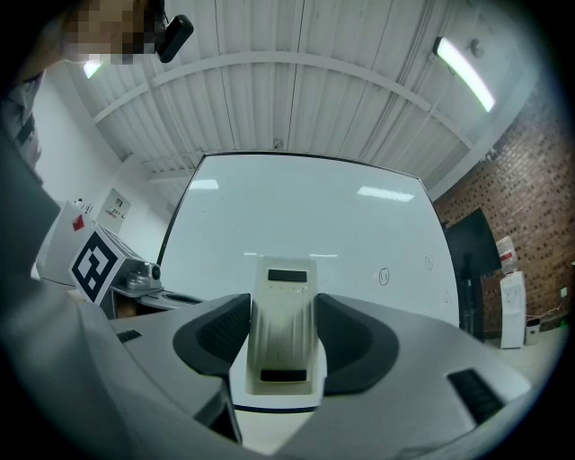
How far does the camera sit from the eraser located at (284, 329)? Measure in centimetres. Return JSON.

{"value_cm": 8.3}

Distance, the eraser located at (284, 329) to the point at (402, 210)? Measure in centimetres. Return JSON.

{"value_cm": 60.5}

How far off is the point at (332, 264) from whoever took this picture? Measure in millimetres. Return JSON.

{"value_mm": 349}

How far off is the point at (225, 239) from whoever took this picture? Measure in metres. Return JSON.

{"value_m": 0.362}

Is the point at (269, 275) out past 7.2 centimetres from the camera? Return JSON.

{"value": true}

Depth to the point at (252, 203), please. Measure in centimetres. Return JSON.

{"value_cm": 41.6}

